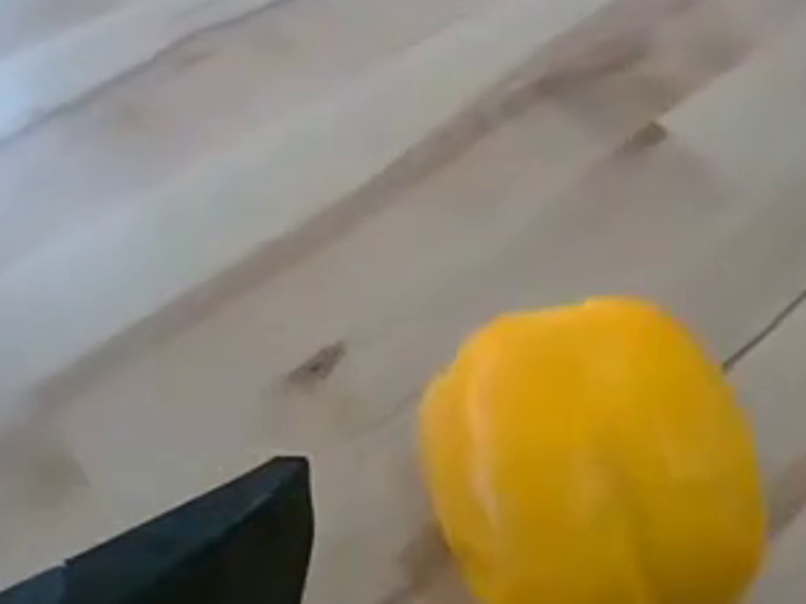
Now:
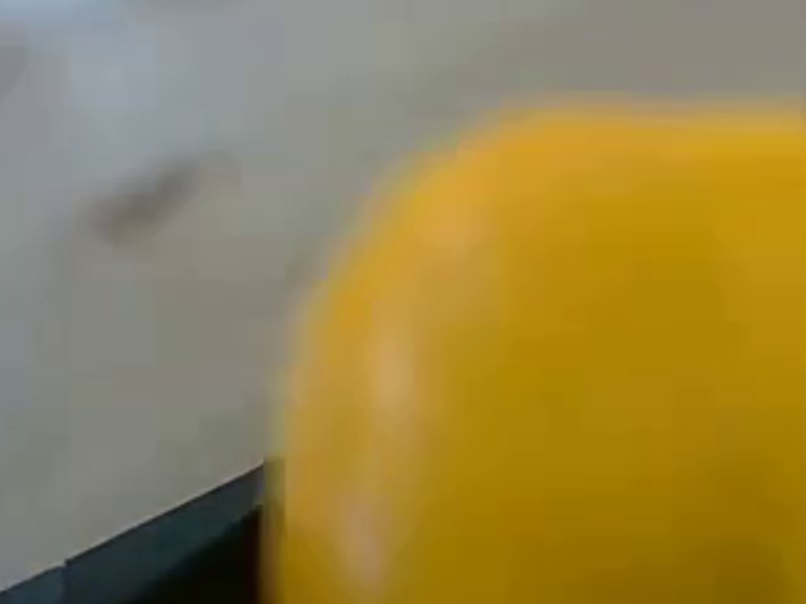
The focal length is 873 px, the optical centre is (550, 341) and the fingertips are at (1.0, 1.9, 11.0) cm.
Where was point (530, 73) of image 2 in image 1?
[521, 272]
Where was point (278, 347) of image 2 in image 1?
[403, 430]
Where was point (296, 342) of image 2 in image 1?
[421, 420]
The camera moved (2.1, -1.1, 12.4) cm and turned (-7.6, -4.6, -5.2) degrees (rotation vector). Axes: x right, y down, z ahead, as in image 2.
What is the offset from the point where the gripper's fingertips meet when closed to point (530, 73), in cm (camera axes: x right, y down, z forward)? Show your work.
Same point in image 1: (521, 272)
Lens distortion: small
Corrected for the turn = (521, 272) rotated by (7.6, 4.6, 5.2) degrees = (603, 154)
Shift in y = 154 - 73 = 81 px
Pixels from centre = 154 - 341 = -187 px
Depth = (focal length × move down - pixels from centre × move ahead) / shift = (873 × (-1.1) - (-187) × 12.4) / 81 = (-960.3 - (-2318.8)) / 81 = 1358.5 / 81 = 16.8 cm
Right of the camera = (x - centre x) × depth / focal length = (530 - 550) × 16.8 / 873 = -0.4 cm
Down from the camera = (y - centre y) × depth / focal length = (73 - 341) × 16.8 / 873 = -5.2 cm
From the fingertips = (right, down, depth) - fingertips = (-0.4, -5.2, 16.8) - (1.0, 1.9, 11.0) = (-1.4, -7.1, 5.8) cm
Between the fingers? no
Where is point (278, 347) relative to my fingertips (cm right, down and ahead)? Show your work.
Same point in image 1: (403, 430)
Lens distortion: small
Corrected for the turn = (403, 430) rotated by (7.6, 4.6, 5.2) degrees = (473, 303)
Shift in x = 473 - 278 = 195 px
Pixels from centre = 473 - 550 = -77 px
Depth = (focal length × move right - pixels from centre × move ahead) / shift = (873 × 2.1 - (-77) × 12.4) / 195 = (1833.3 - (-954.8)) / 195 = 2788.1 / 195 = 14.3 cm
Right of the camera = (x - centre x) × depth / focal length = (278 - 550) × 14.3 / 873 = -4.5 cm
Down from the camera = (y - centre y) × depth / focal length = (347 - 341) × 14.3 / 873 = 0.1 cm
From the fingertips = (right, down, depth) - fingertips = (-4.5, 0.1, 14.3) - (1.0, 1.9, 11.0) = (-5.5, -1.8, 3.3) cm
Between the fingers? no
